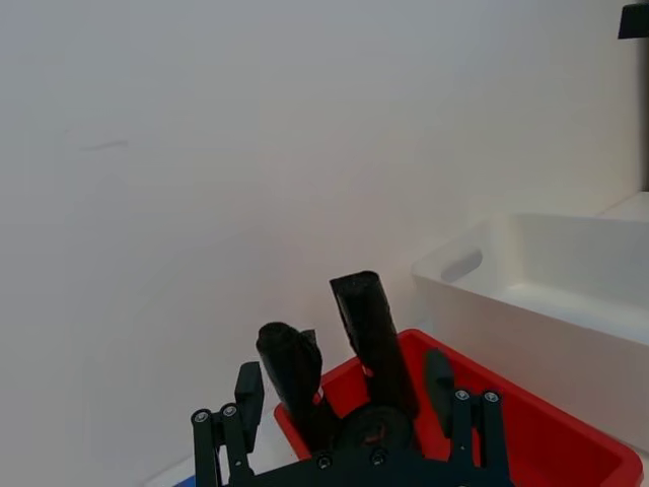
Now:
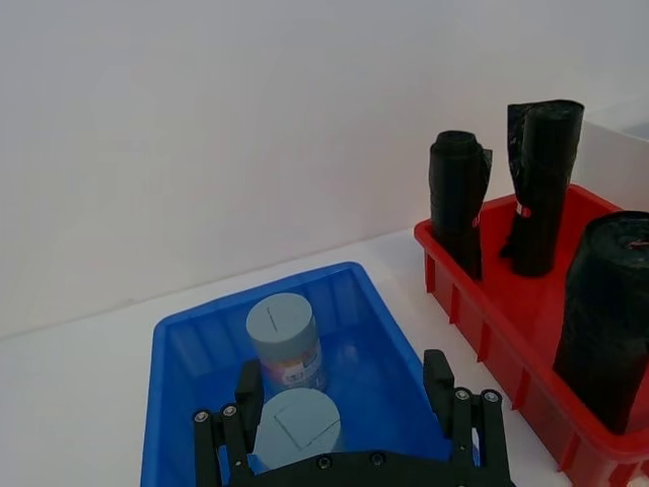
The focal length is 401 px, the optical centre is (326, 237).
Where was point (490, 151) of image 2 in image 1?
[311, 331]
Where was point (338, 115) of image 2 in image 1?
[191, 316]
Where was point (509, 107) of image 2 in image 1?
[330, 282]
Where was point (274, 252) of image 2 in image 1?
[156, 461]
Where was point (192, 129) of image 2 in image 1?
[43, 366]
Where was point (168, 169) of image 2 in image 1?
[21, 411]
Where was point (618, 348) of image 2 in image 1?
out of view
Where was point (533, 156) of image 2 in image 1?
[353, 325]
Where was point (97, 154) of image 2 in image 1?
out of view
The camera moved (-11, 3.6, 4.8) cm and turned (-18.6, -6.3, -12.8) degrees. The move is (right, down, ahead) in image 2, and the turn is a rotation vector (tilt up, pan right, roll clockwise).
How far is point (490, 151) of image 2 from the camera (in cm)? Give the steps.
Same point in image 1: (311, 331)
Lens distortion: small
Without the rotation = (311, 331) rotated by (18.6, 6.3, 12.8) degrees = (349, 199)
Disparity in x = 349 - 490 = -141 px
Pixels from centre = 349 - 326 = 23 px
Depth = (focal length · move right - pixels from centre · move ahead) / disparity = (401 · (-11) - 23 · 4.8) / (-141) = (-4411 - 110.4) / (-141) = -4521.4 / (-141) = 32.1 cm
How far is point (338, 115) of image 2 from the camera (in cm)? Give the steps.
Same point in image 1: (191, 316)
Lens distortion: small
Without the rotation = (191, 316) rotated by (18.6, 6.3, 12.8) degrees = (239, 159)
Disparity in x = 239 - 338 = -99 px
Pixels from centre = 239 - 326 = -87 px
Depth = (focal length · move right - pixels from centre · move ahead) / disparity = (401 · (-11) - (-87) · 4.8) / (-99) = (-4411 - (-417.6)) / (-99) = -3993.4 / (-99) = 40.3 cm
